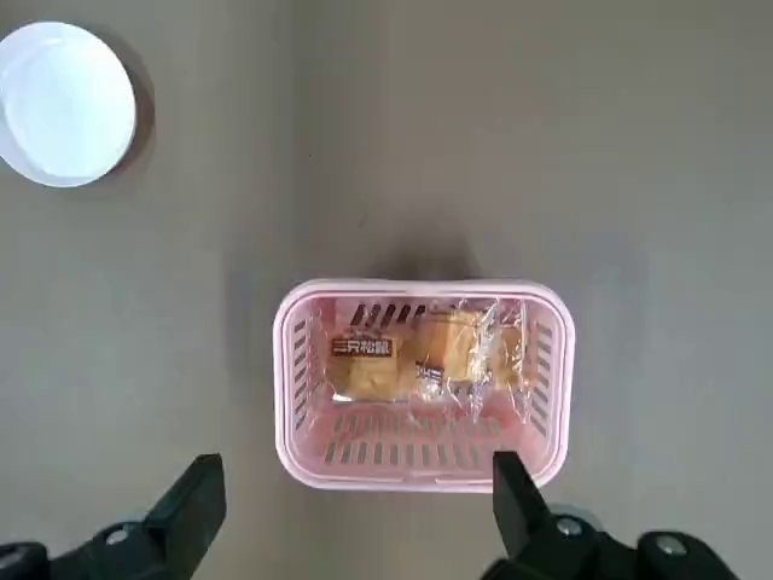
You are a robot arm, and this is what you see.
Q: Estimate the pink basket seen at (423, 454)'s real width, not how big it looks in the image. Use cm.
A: 28.0
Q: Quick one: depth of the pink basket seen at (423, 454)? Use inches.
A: 19.6
